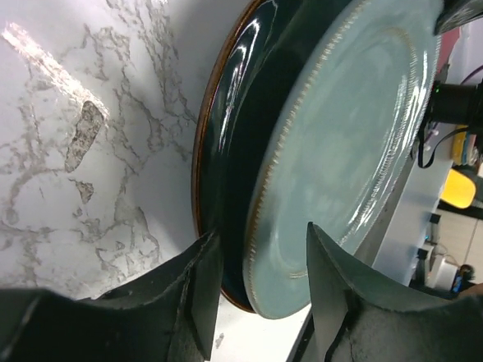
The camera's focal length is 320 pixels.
* **the plate seen at <340, 145> offset from gripper (L/R) (millimetres):** 50 to the right
* **tool tip to the plate seen at <340, 145> along axis (millimetres):** 77
